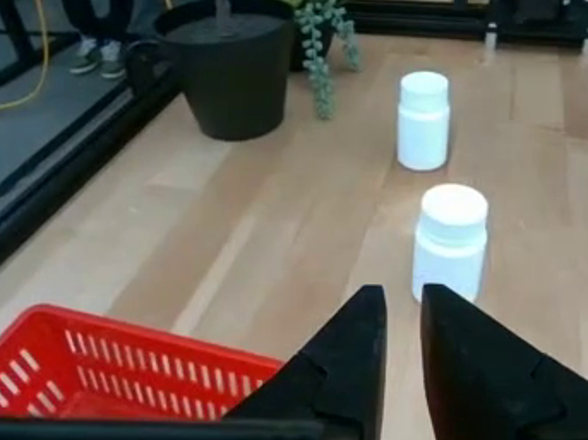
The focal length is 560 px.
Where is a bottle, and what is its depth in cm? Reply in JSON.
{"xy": [451, 233], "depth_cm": 29.1}
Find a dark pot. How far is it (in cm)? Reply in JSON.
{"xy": [230, 65], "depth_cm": 43.3}
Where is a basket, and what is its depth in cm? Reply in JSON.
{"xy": [74, 365], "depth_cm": 28.3}
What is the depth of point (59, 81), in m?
2.528
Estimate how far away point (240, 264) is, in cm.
36.8
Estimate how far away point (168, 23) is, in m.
0.480
